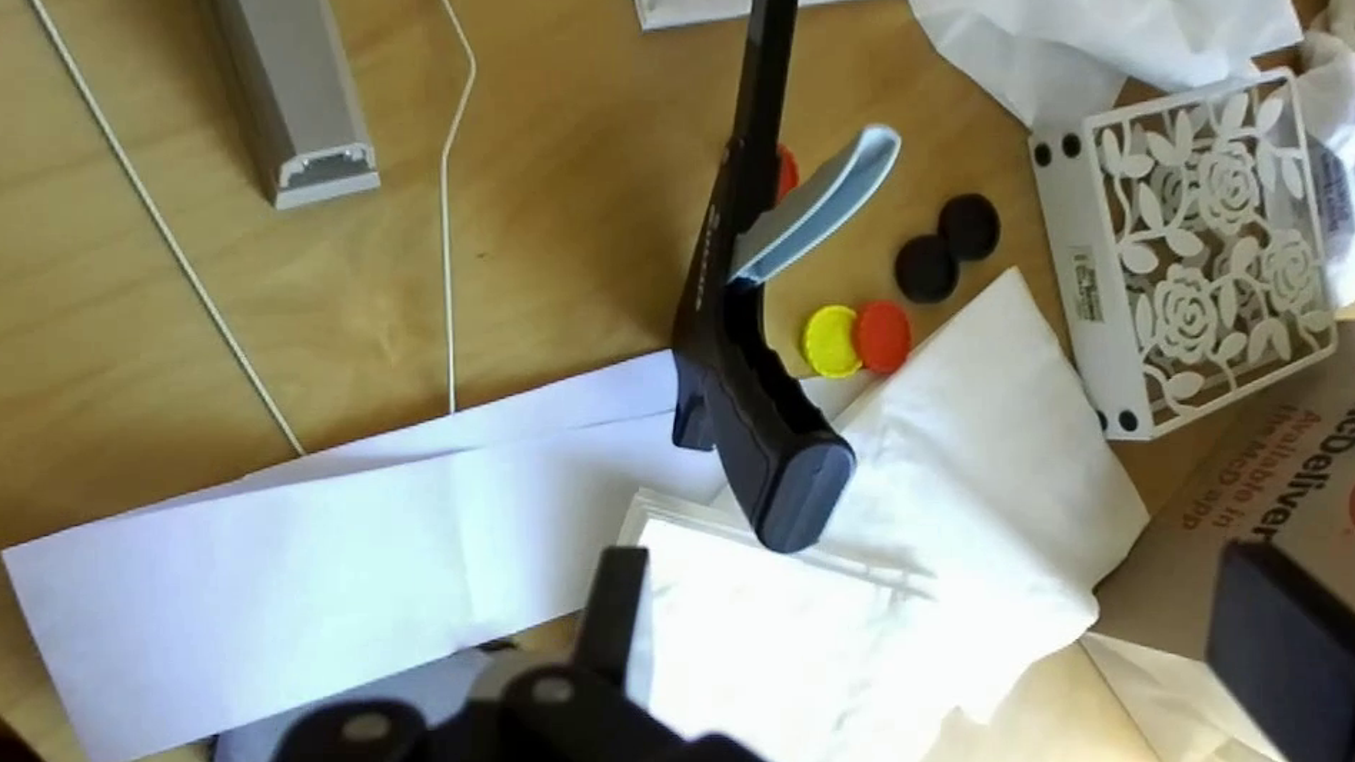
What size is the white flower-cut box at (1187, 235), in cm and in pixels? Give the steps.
Physical size ≈ 15.2 cm
Endpoints: (1156, 102), (1227, 404)
Size in the image = √((1227 − 1156)² + (404 − 102)²) = 310 px
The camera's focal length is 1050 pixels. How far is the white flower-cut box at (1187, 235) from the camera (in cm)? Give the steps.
Distance from the camera = focal length × physical size ÷ size in the image = 1050 × 15.2 ÷ 310 = 51.5 cm
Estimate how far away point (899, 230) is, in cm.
47.4
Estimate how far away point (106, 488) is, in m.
0.347
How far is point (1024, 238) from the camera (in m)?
0.506
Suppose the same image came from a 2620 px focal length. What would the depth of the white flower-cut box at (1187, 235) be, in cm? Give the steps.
Distance from the camera = focal length × physical size ÷ size in the image = 2620 × 15.2 ÷ 310 = 128.5 cm
